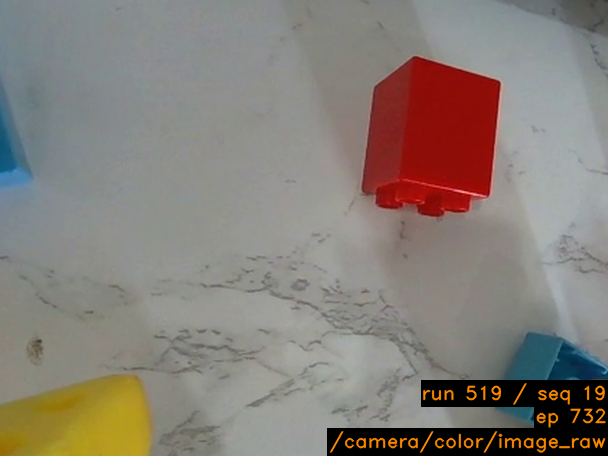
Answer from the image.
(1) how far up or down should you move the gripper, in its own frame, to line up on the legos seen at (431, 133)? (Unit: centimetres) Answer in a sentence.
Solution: Shift 1.8 centimeters up to line up.
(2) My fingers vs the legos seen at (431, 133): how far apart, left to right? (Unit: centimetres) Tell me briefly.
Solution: About 2.0 centimeters right, I think.
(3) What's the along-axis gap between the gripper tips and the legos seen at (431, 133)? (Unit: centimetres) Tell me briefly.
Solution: 9.2 centimeters or so.
